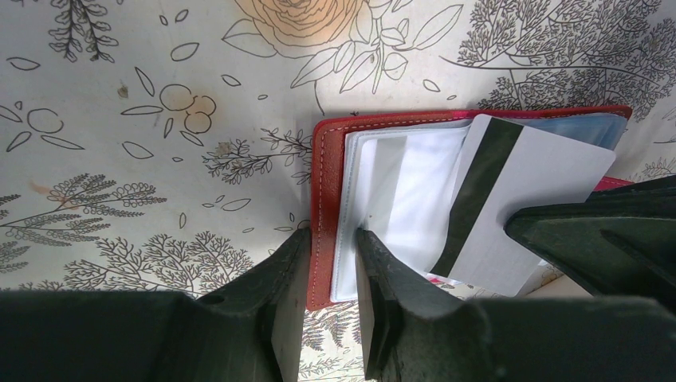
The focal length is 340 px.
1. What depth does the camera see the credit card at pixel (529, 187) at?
0.15 meters
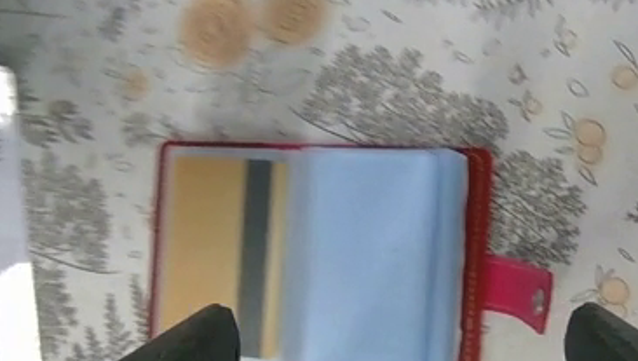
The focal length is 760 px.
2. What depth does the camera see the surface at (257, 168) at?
0.33 meters
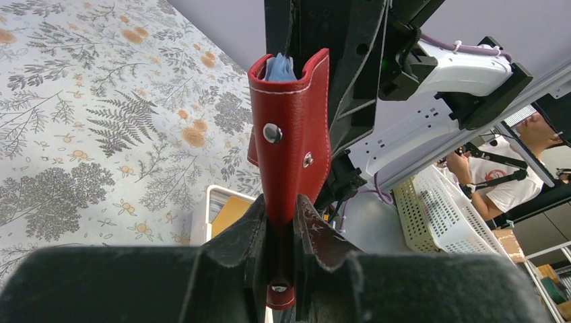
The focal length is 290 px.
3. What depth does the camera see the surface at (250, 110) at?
0.74 meters
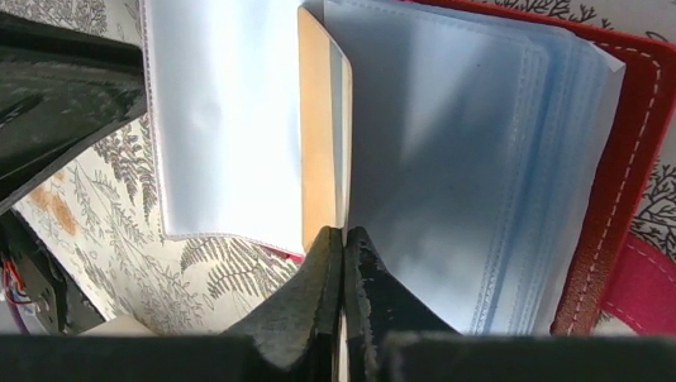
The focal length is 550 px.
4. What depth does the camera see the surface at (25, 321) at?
0.53 meters
